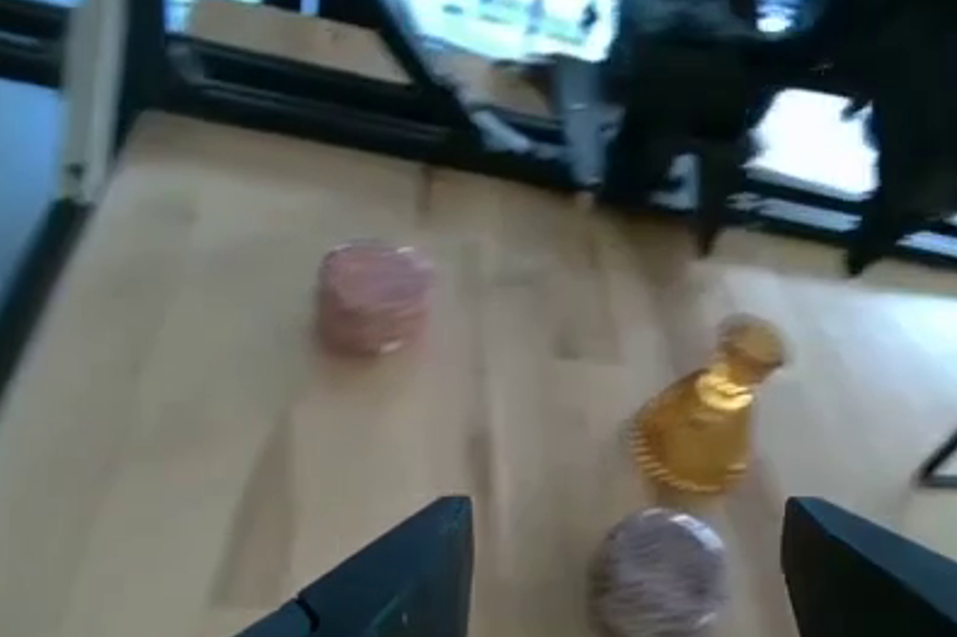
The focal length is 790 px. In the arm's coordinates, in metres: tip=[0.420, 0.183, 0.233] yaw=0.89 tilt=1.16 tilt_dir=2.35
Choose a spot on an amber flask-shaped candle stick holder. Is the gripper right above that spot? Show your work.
Amber flask-shaped candle stick holder: pixel (694, 417)
Where the gripper would land: below the image
Error right in the image ≈ 0.113 m
Error up in the image ≈ 0.234 m
Image right, in the arm's axes = (cos(yaw), sin(yaw)) = (cos(0.89), sin(0.89)) = (0.629, 0.777)
Image up, in the arm's axes = (-sin(yaw), cos(yaw)) = (-0.777, 0.629)
Move = error right · image right + error up · image up = 0.113 · (0.629, 0.777) + 0.234 · (-0.777, 0.629) = (-0.111, 0.235) m
New position = tip + move = (0.420, 0.183) + (-0.111, 0.235) = (0.309, 0.418) m
Length of the move = √((-0.111)² + 0.235²) = 0.260 m
Lined up (within 0.02 m)? 0.260 ≥ 0.02, so no
